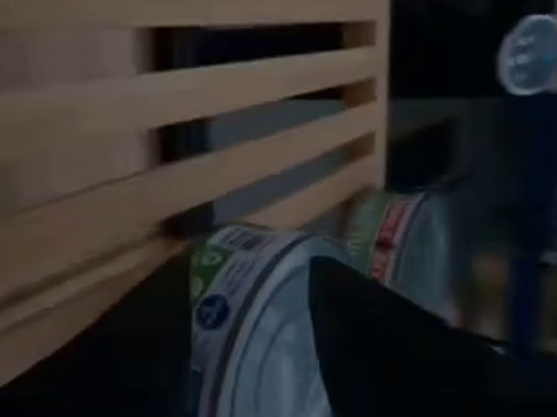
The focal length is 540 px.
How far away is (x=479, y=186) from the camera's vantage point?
4.380m

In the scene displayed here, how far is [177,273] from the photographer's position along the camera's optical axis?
9.4cm

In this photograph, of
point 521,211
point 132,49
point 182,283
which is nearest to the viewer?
point 182,283

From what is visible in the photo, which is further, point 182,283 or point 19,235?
point 19,235

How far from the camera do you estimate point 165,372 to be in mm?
75

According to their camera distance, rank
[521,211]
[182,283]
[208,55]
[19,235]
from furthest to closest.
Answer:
[521,211] > [208,55] > [19,235] > [182,283]

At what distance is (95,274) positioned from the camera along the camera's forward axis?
13.7cm

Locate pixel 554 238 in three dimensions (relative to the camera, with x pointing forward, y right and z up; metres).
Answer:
(4.709, 2.201, -0.234)

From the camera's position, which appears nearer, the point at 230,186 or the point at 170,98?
the point at 170,98

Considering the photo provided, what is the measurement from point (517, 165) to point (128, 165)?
4.730 m

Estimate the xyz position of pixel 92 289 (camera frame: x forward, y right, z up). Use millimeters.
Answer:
(137, -49, -21)

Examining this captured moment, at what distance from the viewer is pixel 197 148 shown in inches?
6.54

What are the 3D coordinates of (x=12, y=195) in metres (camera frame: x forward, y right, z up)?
(0.113, -0.059, 0.003)

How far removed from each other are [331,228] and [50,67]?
0.165m

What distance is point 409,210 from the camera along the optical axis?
0.255 m

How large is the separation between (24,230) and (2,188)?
0.011m

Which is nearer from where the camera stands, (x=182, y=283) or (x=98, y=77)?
(x=182, y=283)

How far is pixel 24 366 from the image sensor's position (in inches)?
4.83

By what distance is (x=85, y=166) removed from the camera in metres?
0.130

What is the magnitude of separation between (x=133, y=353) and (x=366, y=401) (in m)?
0.037

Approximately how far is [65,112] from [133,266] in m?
0.048

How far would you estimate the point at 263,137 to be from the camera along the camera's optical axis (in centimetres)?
20.0
